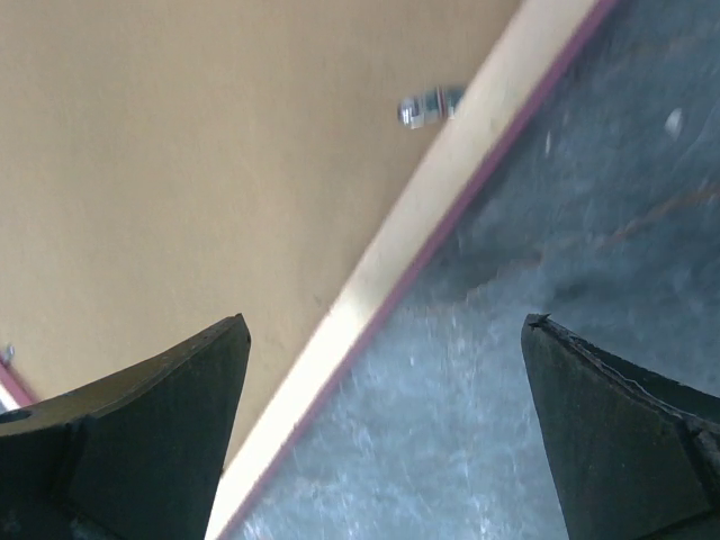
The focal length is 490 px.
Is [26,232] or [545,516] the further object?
[26,232]

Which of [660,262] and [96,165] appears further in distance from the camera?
[96,165]

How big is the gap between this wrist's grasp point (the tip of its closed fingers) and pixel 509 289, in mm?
45

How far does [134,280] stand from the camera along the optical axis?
10.40 inches

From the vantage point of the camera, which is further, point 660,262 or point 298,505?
point 298,505

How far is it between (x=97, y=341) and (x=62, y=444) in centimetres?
25.5

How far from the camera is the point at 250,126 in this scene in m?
0.198

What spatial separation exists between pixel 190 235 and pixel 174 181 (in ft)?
0.084

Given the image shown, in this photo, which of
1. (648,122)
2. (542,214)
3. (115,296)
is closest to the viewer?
(648,122)

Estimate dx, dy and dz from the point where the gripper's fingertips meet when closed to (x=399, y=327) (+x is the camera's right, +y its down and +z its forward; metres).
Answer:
(0.008, 0.005, 0.036)

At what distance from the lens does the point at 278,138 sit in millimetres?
192

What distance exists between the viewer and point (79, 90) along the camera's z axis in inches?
9.84

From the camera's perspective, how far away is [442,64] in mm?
153

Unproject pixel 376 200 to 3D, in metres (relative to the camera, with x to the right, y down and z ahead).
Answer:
(0.006, -0.025, 0.177)

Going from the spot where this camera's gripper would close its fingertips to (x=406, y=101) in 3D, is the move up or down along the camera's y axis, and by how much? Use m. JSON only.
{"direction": "up", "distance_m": 0.074}

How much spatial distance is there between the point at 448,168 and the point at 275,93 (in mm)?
76

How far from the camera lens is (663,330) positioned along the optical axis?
0.138m

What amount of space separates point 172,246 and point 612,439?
210 mm

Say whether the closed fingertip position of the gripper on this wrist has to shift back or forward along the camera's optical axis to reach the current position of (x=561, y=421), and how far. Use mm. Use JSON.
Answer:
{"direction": "back", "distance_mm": 35}

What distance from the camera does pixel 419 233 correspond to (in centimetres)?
17.1

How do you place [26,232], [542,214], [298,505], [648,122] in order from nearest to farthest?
[648,122] < [542,214] < [298,505] < [26,232]

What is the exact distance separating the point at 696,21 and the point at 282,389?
196 millimetres

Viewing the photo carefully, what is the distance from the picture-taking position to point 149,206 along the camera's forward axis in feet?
0.800

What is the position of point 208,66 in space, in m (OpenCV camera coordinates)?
(-0.061, -0.083, 0.202)

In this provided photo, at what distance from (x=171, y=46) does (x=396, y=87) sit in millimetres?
109

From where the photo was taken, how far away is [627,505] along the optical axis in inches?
3.23

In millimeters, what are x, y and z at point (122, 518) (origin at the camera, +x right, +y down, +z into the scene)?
(-39, 41, 82)
